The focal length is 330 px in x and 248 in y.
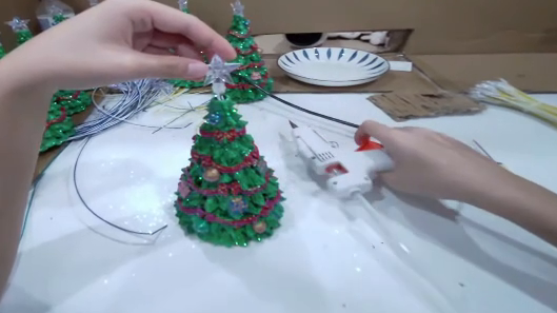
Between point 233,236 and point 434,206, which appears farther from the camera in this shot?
point 434,206

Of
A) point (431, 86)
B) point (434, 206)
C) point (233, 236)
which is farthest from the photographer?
point (431, 86)

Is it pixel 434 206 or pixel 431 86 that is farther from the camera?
pixel 431 86

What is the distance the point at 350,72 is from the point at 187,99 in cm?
28.8

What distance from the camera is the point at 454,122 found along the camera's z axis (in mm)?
484

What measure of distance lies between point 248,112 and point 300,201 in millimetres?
202

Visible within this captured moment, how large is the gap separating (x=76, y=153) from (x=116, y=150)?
5.2cm

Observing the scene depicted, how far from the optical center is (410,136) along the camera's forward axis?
33.4cm

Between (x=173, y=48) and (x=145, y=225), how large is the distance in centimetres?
22.6

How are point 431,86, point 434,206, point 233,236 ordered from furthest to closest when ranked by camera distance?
point 431,86, point 434,206, point 233,236

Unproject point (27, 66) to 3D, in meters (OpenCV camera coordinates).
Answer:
(-0.125, -0.056, 0.136)

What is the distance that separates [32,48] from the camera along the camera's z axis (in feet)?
0.444

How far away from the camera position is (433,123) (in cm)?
48.2

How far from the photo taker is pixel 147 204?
13.53 inches

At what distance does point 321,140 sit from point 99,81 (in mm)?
268

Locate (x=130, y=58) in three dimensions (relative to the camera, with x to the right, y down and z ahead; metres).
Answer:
(-0.077, -0.066, 0.156)

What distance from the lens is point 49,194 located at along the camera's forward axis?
341 millimetres

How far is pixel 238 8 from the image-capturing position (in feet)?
1.348

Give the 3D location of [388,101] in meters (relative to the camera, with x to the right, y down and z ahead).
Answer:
(0.156, -0.108, 0.523)

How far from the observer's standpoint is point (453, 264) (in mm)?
328

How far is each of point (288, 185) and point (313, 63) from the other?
349mm

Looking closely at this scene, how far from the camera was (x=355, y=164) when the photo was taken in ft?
1.161
